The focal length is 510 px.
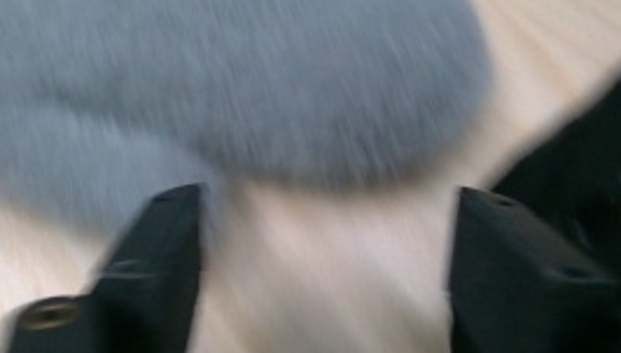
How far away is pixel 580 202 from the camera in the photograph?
0.402 feet

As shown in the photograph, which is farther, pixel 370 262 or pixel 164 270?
pixel 370 262

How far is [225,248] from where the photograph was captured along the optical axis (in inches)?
5.25

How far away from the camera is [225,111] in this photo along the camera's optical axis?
135 millimetres

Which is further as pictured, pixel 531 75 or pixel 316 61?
pixel 531 75

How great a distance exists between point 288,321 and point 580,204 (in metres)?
0.074

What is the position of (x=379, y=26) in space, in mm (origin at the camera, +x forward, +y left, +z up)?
(149, -20, 43)

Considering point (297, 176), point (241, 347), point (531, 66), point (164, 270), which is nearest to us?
point (164, 270)

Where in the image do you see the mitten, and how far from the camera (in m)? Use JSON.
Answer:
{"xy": [169, 54], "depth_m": 0.144}

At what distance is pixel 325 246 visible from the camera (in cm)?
13.4

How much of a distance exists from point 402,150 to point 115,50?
0.286 ft

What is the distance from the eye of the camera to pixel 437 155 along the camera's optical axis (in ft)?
0.473

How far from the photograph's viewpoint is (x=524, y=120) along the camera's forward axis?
0.503 ft

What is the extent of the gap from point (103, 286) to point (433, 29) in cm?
12.0

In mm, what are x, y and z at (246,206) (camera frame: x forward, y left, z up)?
(139, 18, -8)

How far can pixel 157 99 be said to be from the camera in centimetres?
13.8

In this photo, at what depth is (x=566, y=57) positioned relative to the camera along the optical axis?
0.164 meters

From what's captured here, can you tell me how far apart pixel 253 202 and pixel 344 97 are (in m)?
0.037
